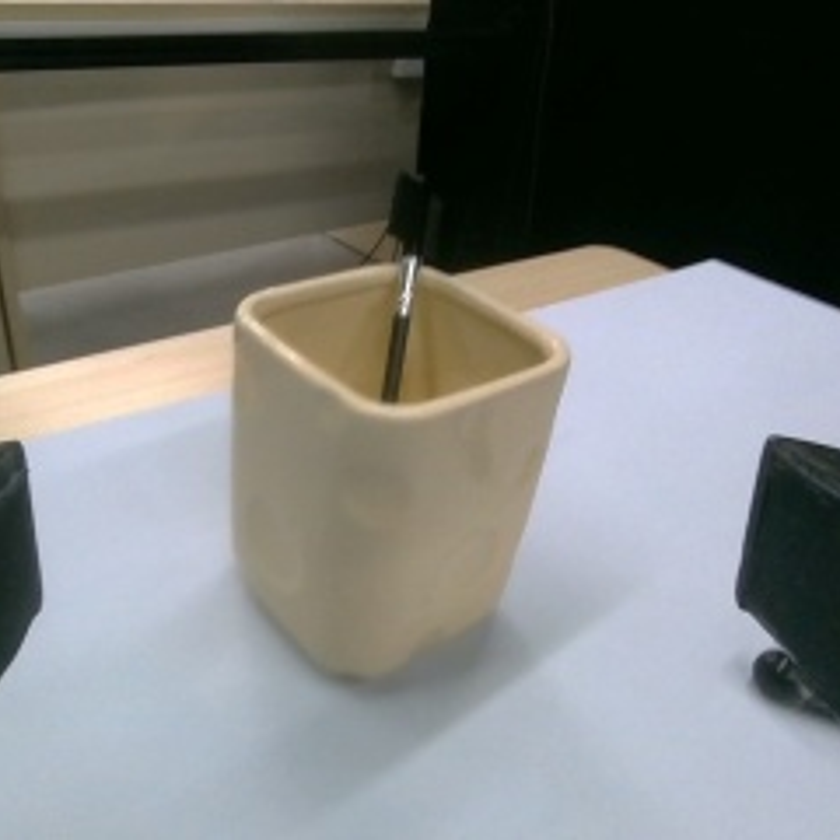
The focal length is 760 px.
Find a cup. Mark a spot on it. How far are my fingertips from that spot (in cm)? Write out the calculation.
Where the fingertips would meet: pixel (377, 470), depth ≈ 11.4 cm
Cup: pixel (393, 474), depth ≈ 19.4 cm
Forward = object depth − fingertip depth = 19.4 − 11.4 = 8.0 cm
Right of the fingertips ≈ 1.1 cm
Down from the fingertips ≈ 0.6 cm
Total distance = √(forward² + right² + down²) = √(8.0² + 1.1² + 0.6²) = 8.1 cm
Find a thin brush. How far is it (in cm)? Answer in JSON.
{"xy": [404, 299], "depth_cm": 25.6}
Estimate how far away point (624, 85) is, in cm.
123.0
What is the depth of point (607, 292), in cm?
53.8
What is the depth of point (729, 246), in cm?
113.3
